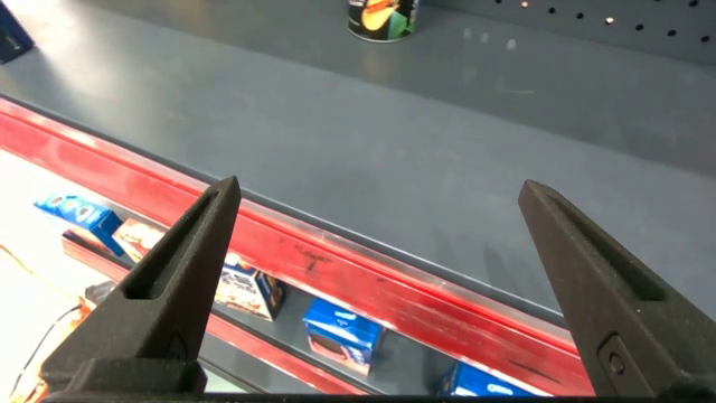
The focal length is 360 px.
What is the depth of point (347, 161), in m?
0.252
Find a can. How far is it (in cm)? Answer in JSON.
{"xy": [382, 18], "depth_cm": 32.6}
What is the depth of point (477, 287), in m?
0.203
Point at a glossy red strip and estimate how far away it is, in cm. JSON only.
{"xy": [426, 308], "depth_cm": 21.4}
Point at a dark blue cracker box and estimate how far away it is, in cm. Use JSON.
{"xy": [344, 335], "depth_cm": 42.5}
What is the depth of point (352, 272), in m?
0.226
